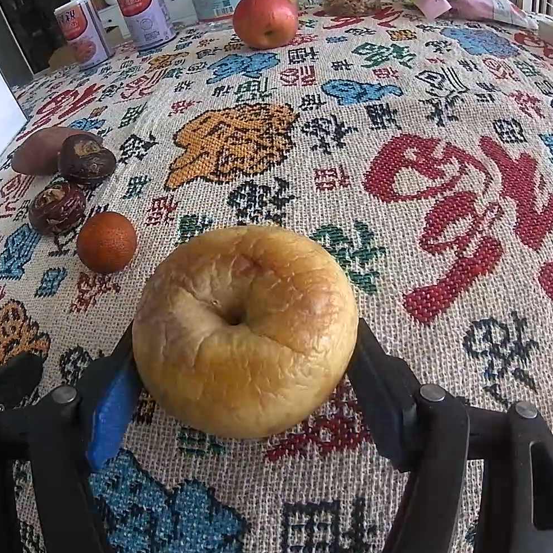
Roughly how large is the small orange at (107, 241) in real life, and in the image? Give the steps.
Real size: about 3.1 cm
Endpoints: (107, 211), (107, 273)
Size in the image = 273 - 211 = 62 px
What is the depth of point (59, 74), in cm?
52.6
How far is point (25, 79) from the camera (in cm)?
323.9
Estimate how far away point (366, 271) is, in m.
0.139
